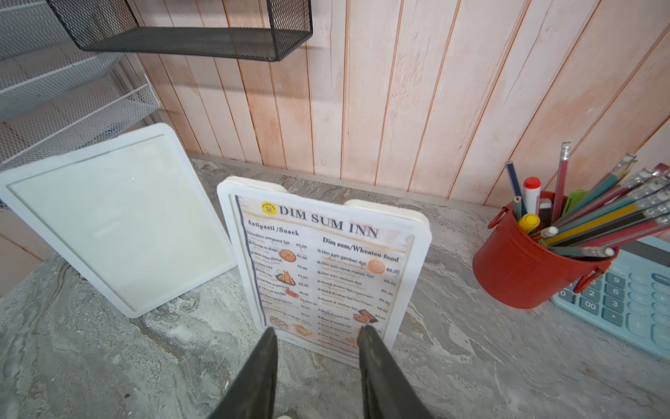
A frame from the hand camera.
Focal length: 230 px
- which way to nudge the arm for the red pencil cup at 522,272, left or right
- Right
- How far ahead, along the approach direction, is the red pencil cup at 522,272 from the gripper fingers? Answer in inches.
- 6 in
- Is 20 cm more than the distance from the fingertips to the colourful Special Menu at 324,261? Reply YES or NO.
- YES
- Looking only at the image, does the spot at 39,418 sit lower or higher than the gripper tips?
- Lower
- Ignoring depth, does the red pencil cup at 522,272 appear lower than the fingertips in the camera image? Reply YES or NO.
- NO
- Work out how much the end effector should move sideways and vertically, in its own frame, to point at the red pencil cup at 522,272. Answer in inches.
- Right by 9 in / down by 4 in
